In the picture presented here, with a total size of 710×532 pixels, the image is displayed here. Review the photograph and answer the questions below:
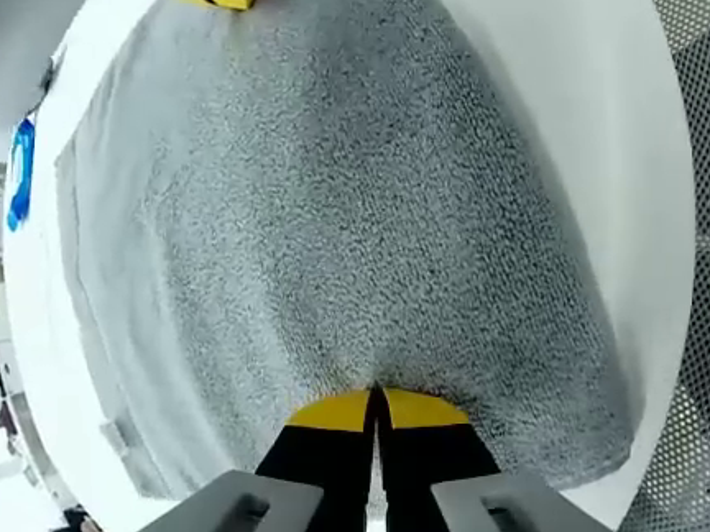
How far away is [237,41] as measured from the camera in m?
0.141

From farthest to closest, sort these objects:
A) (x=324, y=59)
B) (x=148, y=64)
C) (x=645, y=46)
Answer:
(x=148, y=64)
(x=324, y=59)
(x=645, y=46)

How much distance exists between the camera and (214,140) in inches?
5.80

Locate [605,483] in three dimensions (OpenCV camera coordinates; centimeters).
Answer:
(9.3, 9.0, 8.9)

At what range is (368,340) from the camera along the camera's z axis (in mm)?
122

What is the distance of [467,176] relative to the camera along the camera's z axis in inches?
4.08

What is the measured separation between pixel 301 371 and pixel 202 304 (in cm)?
6.0

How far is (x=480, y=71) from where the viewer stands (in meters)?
0.098

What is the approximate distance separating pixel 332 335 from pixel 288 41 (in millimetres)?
125

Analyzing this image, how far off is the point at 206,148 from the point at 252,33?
6.1 cm

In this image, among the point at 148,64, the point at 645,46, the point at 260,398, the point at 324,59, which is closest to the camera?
the point at 645,46

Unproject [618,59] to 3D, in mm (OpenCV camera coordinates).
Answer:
(89, -69, 77)

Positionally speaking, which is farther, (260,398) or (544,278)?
(260,398)

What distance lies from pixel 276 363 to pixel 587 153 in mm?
141

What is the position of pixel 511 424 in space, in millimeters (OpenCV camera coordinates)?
(53, 57, 103)

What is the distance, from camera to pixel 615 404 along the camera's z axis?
0.088 meters

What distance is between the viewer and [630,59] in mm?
75

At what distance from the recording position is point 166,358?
0.579 feet

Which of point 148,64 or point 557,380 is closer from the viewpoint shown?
point 557,380

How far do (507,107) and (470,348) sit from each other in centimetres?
8.0

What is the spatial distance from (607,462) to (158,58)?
31.8 cm

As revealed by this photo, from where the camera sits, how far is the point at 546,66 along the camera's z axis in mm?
89
